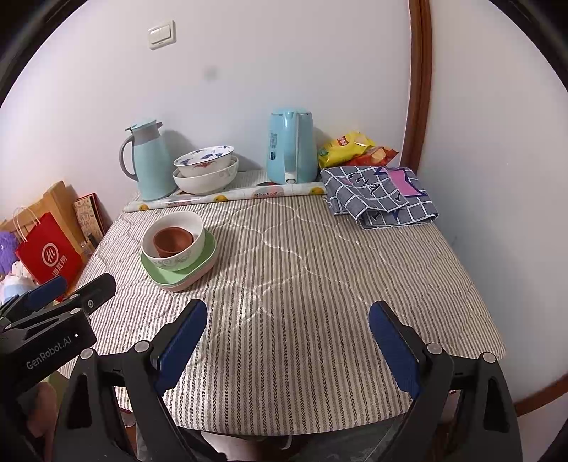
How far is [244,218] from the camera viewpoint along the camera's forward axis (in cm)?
48.7

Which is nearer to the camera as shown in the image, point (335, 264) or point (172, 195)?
point (335, 264)

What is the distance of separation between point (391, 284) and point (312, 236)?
0.18 meters

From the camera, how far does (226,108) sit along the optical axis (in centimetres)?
54.9

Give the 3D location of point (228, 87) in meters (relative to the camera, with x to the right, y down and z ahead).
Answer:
(-0.175, -0.455, 0.507)

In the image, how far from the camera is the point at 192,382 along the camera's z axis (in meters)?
0.23

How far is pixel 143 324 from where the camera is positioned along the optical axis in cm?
28.5

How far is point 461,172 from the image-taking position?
44.0cm

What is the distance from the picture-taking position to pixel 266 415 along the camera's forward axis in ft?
0.66

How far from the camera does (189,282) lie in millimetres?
332

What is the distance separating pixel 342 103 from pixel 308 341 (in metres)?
0.65

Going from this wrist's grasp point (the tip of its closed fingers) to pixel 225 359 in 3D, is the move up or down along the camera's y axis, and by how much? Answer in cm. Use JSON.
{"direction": "down", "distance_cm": 12.2}

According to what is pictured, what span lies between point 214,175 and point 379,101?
563mm

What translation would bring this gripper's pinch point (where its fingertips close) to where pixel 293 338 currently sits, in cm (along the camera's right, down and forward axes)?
(0.6, 9.5, 15.1)

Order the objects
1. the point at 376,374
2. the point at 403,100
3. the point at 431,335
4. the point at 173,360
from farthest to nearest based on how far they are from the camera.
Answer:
the point at 403,100
the point at 431,335
the point at 376,374
the point at 173,360

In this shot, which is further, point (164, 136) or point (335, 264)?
point (164, 136)

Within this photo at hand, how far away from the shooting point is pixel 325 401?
8.42 inches

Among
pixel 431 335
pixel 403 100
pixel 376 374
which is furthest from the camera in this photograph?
pixel 403 100

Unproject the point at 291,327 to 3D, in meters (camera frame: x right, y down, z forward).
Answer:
(0.004, 0.120, 0.294)

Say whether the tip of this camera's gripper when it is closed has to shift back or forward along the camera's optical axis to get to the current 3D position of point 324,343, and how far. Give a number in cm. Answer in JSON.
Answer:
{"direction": "forward", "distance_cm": 14.5}

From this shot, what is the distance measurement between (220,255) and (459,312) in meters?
0.46

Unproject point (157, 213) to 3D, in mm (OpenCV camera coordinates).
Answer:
(-361, -79, 519)

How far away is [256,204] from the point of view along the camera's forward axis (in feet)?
1.73

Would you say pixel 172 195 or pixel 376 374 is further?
pixel 172 195

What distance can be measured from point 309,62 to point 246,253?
0.57m

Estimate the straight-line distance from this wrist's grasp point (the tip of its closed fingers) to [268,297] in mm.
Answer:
209

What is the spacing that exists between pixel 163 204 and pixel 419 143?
83.1cm
